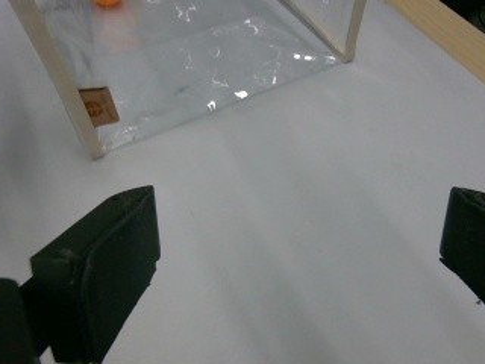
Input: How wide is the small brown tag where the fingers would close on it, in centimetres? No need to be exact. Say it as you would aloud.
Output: two centimetres
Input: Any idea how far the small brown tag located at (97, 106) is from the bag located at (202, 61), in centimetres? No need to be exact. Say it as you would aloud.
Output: twelve centimetres
